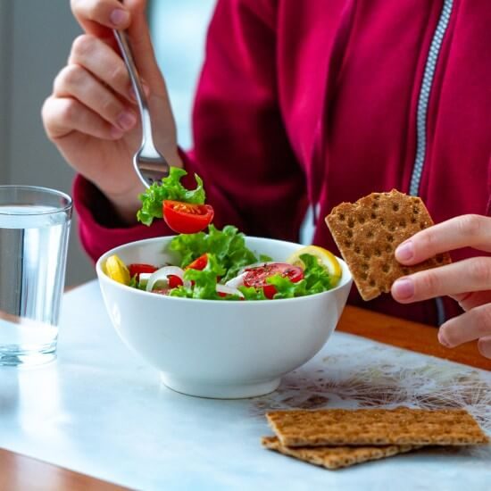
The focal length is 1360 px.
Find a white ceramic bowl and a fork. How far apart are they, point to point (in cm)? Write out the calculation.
White ceramic bowl: pixel (220, 328), depth: about 74.0 cm
Fork: pixel (147, 149), depth: about 94.6 cm
Difference in the image plane: about 12.4 cm
Depth difference = 94.6 - 74.0 = 20.6 cm
Total distance = sqrt(difference in the image plane^2 + depth difference^2) = sqrt(12.4^2 + 20.6^2) = 24.0 cm
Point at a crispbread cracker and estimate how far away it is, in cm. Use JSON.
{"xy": [336, 453], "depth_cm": 69.9}
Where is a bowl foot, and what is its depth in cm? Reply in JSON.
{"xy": [220, 387], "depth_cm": 77.3}
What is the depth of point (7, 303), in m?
0.810
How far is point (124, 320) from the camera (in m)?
0.761
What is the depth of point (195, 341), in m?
0.744
